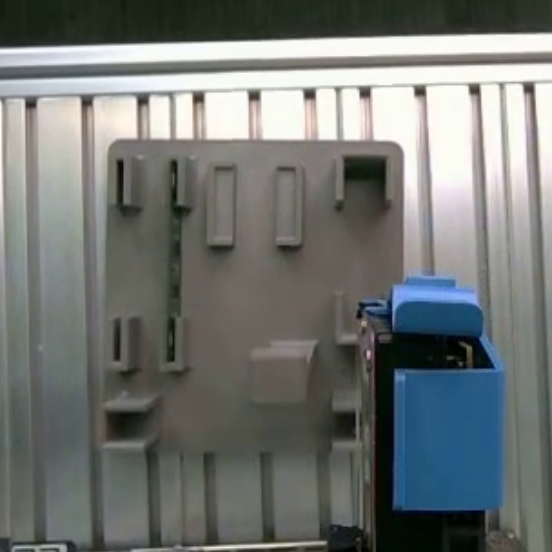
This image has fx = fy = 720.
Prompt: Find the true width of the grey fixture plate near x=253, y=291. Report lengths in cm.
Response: About 18.3 cm.

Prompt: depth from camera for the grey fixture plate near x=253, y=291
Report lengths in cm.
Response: About 49.9 cm.

